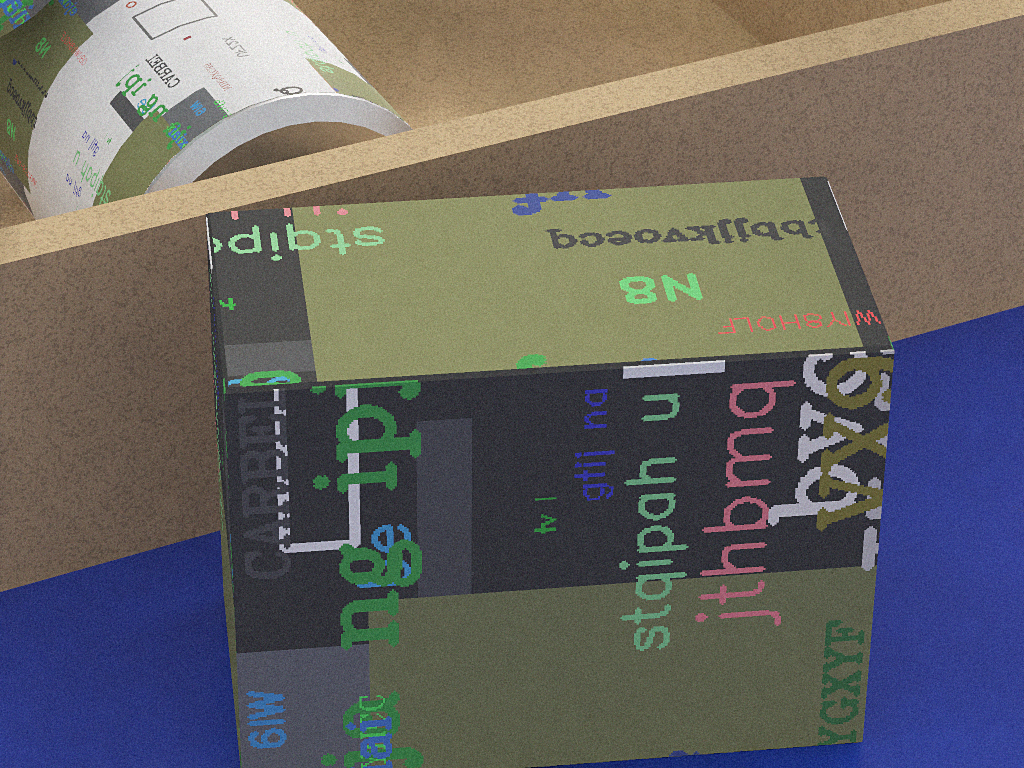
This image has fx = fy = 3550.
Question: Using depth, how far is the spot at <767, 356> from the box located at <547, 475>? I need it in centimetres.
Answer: The distance from the spot at <767, 356> to the box located at <547, 475> is 4.4 centimeters.

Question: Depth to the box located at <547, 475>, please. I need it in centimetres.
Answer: Seen from the camera, the box located at <547, 475> lies at a depth of 62.2 centimeters.

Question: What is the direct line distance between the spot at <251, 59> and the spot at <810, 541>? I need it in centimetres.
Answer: The distance separating the spot at <251, 59> and the spot at <810, 541> is roughly 16.7 centimeters.

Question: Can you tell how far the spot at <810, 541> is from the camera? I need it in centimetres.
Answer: The distance between the lens and the spot at <810, 541> is 63.8 centimeters.

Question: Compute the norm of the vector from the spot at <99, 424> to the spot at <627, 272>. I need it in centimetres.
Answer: From the spot at <99, 424> to the spot at <627, 272> it is 12.0 centimeters.

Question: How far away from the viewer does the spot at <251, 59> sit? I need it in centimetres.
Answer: The depth of the spot at <251, 59> is 72.5 centimeters.

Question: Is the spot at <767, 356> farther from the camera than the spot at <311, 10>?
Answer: no

